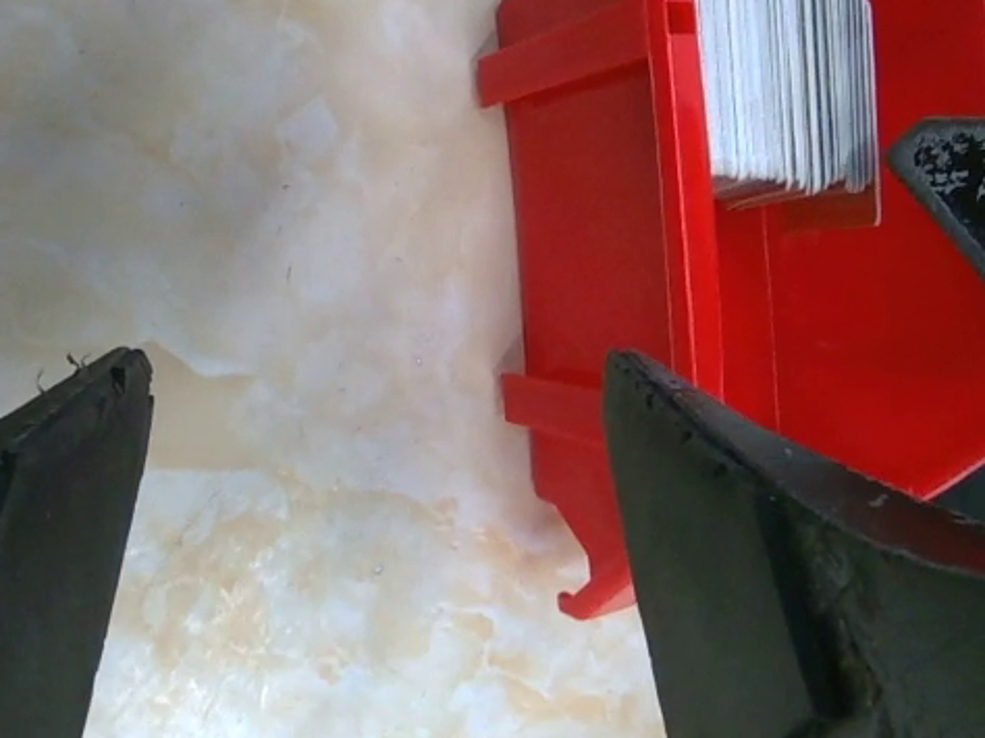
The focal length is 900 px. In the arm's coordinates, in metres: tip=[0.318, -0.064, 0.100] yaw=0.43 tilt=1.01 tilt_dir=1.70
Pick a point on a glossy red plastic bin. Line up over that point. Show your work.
Glossy red plastic bin: at (813, 306)
Where the gripper would land: (225, 356)
Error right in the picture ≈ 0.186 m
Error up in the picture ≈ 0.014 m
Picture right, in the arm's axes = (cos(yaw), sin(yaw)) = (cos(0.43), sin(0.43)) = (0.909, 0.417)
Picture up, in the arm's axes = (-sin(yaw), cos(yaw)) = (-0.417, 0.909)
Move = error right · picture right + error up · picture up = 0.186 · (0.909, 0.417) + 0.014 · (-0.417, 0.909) = (0.163, 0.090) m
Target = tip + move = (0.318, -0.064) + (0.163, 0.090) = (0.481, 0.026) m
Length of the move = √(0.163² + 0.090²) = 0.186 m
Lined up before moving (within 0.02 m)? 0.186 ≥ 0.02, so no
